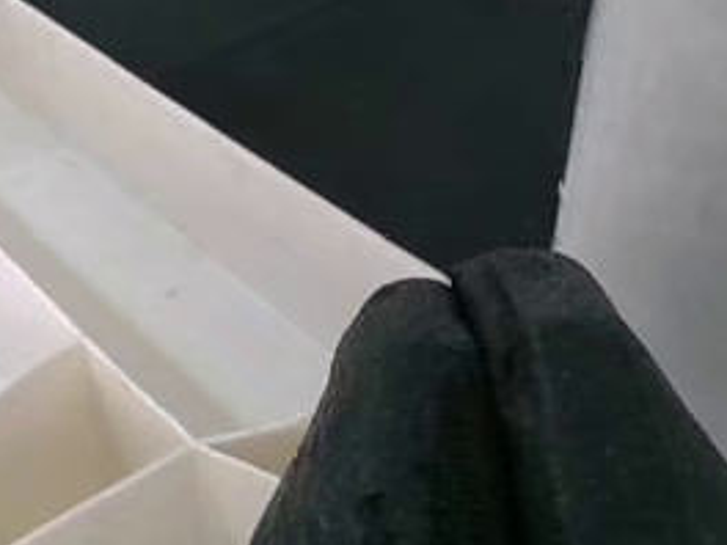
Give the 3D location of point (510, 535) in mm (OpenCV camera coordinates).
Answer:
(9, 15, 66)

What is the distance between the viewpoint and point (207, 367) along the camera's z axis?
0.23 metres

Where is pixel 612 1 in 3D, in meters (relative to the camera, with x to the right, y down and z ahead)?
(0.030, -0.033, 0.133)

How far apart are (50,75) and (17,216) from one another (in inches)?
1.64

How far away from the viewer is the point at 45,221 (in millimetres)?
262

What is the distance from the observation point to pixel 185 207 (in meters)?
0.25

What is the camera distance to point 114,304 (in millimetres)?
239

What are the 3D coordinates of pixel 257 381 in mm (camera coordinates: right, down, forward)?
(-20, 21, 223)

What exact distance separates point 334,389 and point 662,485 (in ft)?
0.08

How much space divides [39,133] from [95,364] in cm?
12.7

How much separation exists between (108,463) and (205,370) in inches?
1.58

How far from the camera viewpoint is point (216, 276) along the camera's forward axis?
0.25 meters

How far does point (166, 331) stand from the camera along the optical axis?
0.23 meters

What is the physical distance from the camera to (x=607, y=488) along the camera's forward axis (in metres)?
0.06

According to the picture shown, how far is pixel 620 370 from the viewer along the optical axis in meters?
0.07

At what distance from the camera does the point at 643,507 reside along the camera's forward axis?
0.207 feet
